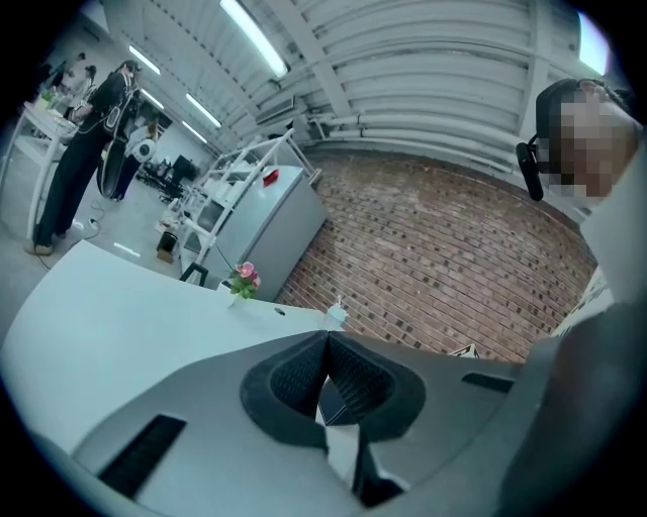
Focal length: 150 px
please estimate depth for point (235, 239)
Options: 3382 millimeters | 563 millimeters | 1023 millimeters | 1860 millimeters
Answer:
1023 millimeters
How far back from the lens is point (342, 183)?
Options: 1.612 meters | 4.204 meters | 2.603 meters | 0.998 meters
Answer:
1.612 meters
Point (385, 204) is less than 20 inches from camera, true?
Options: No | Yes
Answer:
No
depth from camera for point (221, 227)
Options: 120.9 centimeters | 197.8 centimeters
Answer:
120.9 centimeters
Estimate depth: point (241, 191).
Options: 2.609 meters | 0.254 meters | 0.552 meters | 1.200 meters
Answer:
1.200 meters
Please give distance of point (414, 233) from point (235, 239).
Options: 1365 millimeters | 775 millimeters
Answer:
1365 millimeters
